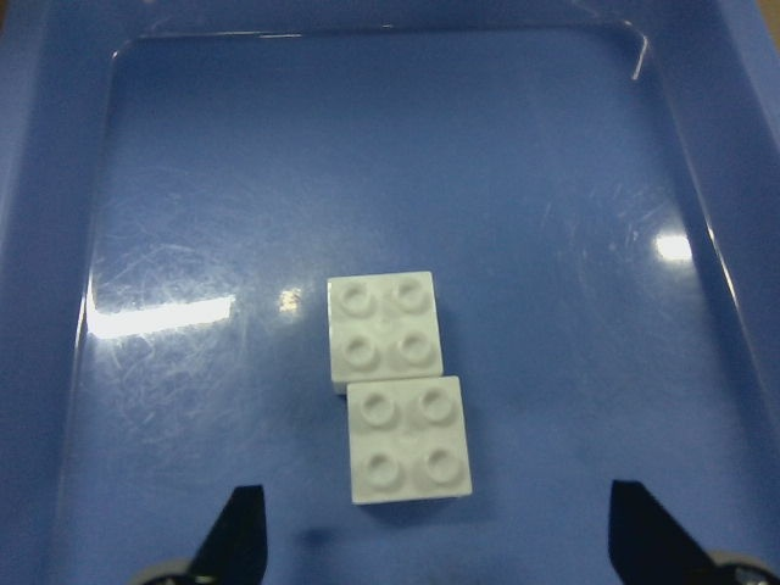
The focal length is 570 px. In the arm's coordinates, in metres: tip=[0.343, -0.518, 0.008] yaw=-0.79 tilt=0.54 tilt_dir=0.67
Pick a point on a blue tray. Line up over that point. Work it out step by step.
Blue tray: pixel (569, 159)
Going straight down, the gripper lands at: (434, 496)
Error right in the image ≈ 0.057 m
Error up in the image ≈ 0.118 m
Image right, in the arm's axes = (cos(yaw), sin(yaw)) = (cos(-0.79), sin(-0.79)) = (0.704, -0.710)
Image up, in the arm's axes = (-sin(yaw), cos(yaw)) = (0.710, 0.704)
Move = error right * image right + error up * image up = 0.057 * (0.704, -0.710) + 0.118 * (0.710, 0.704) = (0.124, 0.043) m
Goal = tip + move = (0.343, -0.518) + (0.124, 0.043) = (0.467, -0.475) m
Length of the move = sqrt(0.124^2 + 0.043^2) = 0.131 m
Lined up to begin with (within 0.02 m)? 0.131 >= 0.02, so no
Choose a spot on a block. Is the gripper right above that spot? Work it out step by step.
Block: pixel (407, 427)
Going straight down, the gripper lands at: (434, 496)
Error right in the image ≈ -0.009 m
Error up in the image ≈ 0.017 m
Image right, in the arm's axes = (cos(yaw), sin(yaw)) = (cos(-0.79), sin(-0.79)) = (0.704, -0.710)
Image up, in the arm's axes = (-sin(yaw), cos(yaw)) = (0.710, 0.704)
Move = error right * image right + error up * image up = -0.009 * (0.704, -0.710) + 0.017 * (0.710, 0.704) = (0.006, 0.018) m
Goal = tip + move = (0.343, -0.518) + (0.006, 0.018) = (0.349, -0.500) m
Length of the move = sqrt(0.006^2 + 0.018^2) = 0.019 m
Lined up (within 0.02 m)? 0.019 < 0.02, so yes
